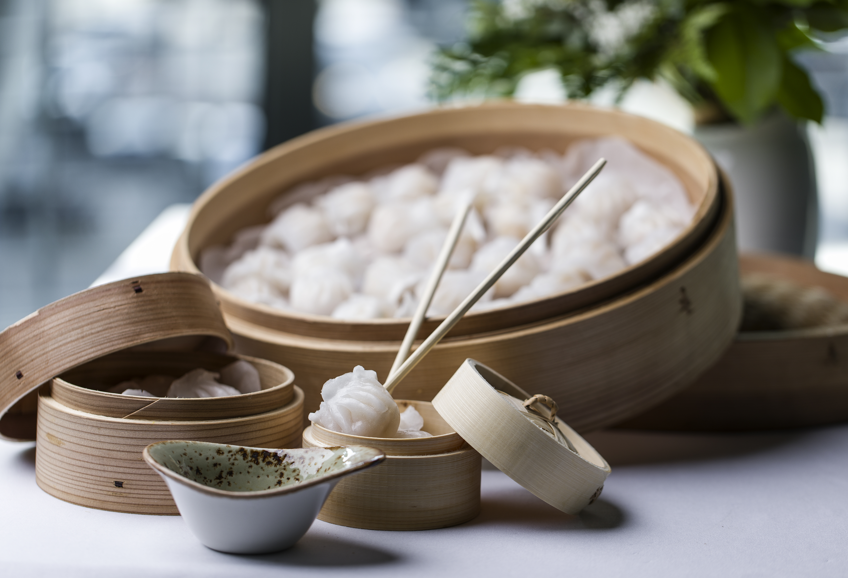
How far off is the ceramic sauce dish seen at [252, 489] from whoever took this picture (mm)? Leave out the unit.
593
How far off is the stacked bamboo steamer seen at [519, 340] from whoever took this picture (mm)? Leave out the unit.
680
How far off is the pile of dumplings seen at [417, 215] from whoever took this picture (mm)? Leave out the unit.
887
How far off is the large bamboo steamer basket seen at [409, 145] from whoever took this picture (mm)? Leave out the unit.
1004
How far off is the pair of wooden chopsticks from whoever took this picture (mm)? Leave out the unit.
660
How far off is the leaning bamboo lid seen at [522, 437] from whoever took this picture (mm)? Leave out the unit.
601
